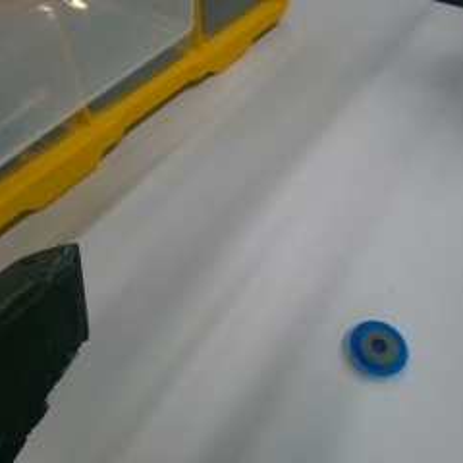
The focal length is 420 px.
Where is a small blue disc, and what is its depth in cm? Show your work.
Location: (379, 352)
Edges: (350, 348), (406, 348)
Size in pixels = 406 - 350 = 56 px
True size ≈ 2.8 cm
Depth = focal length · true size / size in pixels = 420 · 2.8 / 56 = 21.0 cm
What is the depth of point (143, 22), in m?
0.153
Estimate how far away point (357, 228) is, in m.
0.265
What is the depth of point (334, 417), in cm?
19.4
